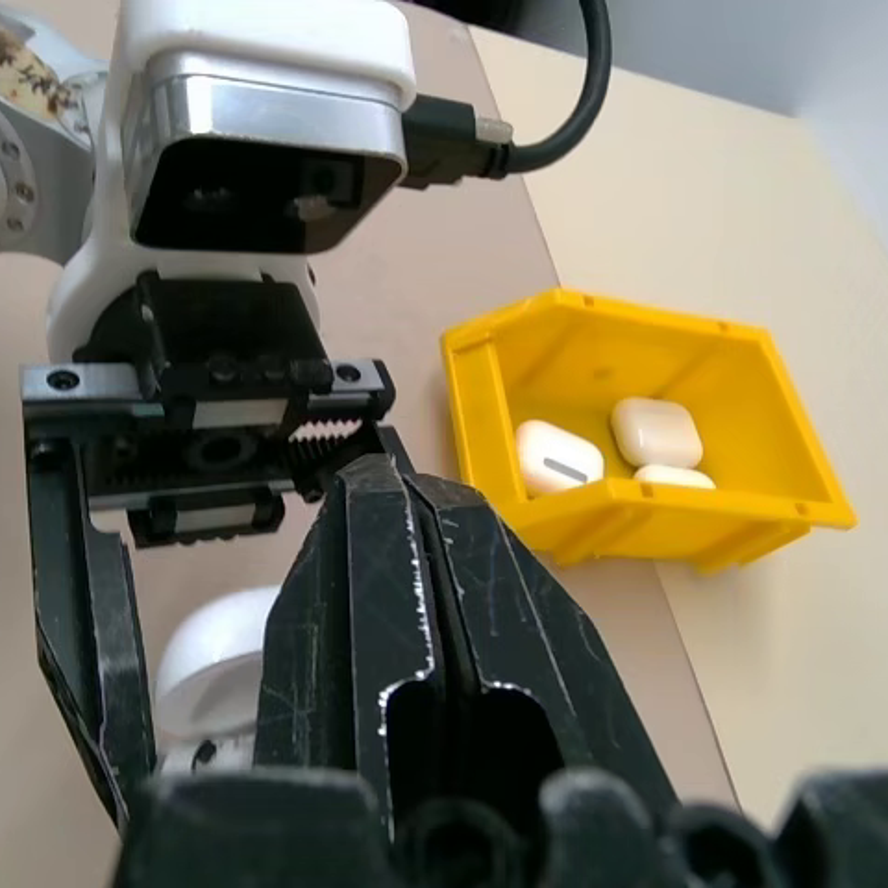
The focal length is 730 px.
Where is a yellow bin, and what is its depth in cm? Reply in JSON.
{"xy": [555, 356], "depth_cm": 37.9}
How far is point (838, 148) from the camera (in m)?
0.744
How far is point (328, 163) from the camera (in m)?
0.109
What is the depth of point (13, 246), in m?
0.218
